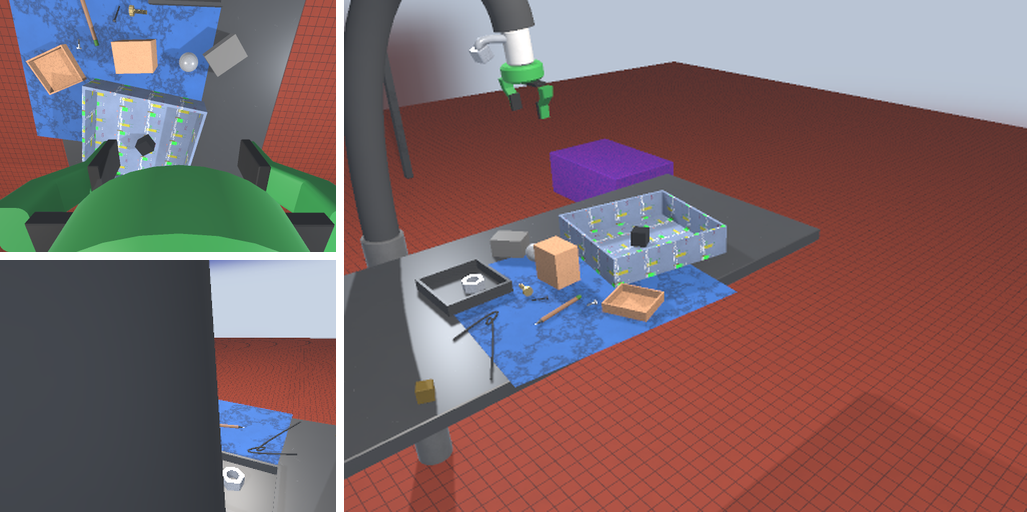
Q: What's the distance to the ball near x=188, y=62 from the camera position? Measure in cm. Return JSON.
A: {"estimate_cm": 36.6}
Q: checking depth order, the bin near x=140, y=122 or the block near x=225, y=54 nearer the camera? Return JSON.
A: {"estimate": "block"}
Q: Please verify whether the lens is less than 10 centimetres from the bolt near x=135, y=11. Return JSON.
A: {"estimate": false}
Q: Please determine how far apart the ball near x=188, y=62 and the bolt near x=135, y=11 are. Measure in cm. Return JSON.
A: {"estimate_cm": 14.0}
Q: What's the distance between the block near x=225, y=54 and the box near x=135, y=55? Measure in cm. Return JSON.
A: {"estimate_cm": 17.3}
Q: Pick the nearer of the box near x=135, y=55 and the point at x=90, y=77. Return JSON.
A: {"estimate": "box near x=135, y=55"}
Q: Tell me the distance from the viewpoint to the point at x=38, y=107. Measure in cm. Return JSON.
A: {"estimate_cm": 48.0}
